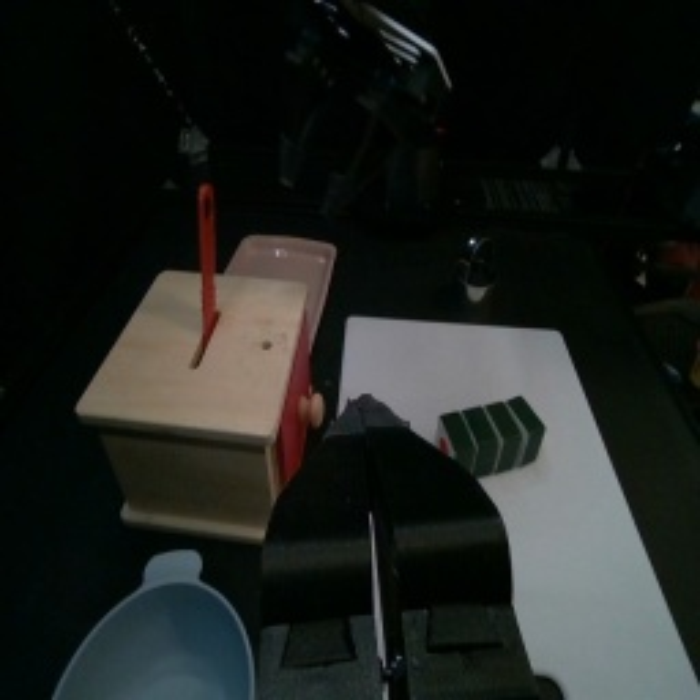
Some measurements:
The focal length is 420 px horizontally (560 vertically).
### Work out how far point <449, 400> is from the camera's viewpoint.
0.436 meters

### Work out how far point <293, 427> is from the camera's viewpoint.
0.342 meters

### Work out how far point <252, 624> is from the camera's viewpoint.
0.303 meters

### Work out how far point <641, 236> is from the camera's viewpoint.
0.673 meters

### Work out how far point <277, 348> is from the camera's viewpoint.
0.330 meters

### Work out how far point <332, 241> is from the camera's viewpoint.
0.630 meters

